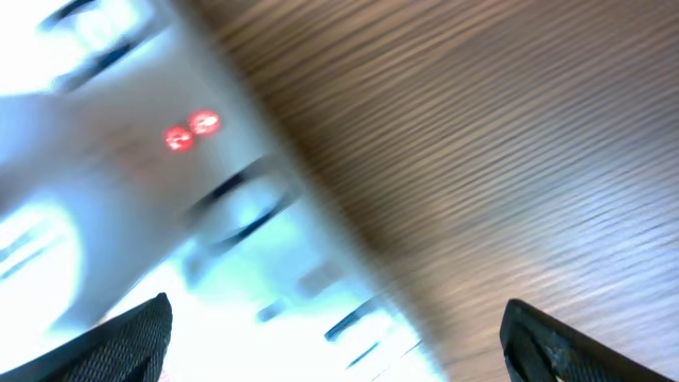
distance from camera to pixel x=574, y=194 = 0.108 meters.
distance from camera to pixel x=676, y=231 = 0.110 meters.
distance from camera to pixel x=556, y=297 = 0.121 meters.
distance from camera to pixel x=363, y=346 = 0.109 meters.
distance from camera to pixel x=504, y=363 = 0.132 meters.
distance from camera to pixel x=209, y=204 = 0.090 meters.
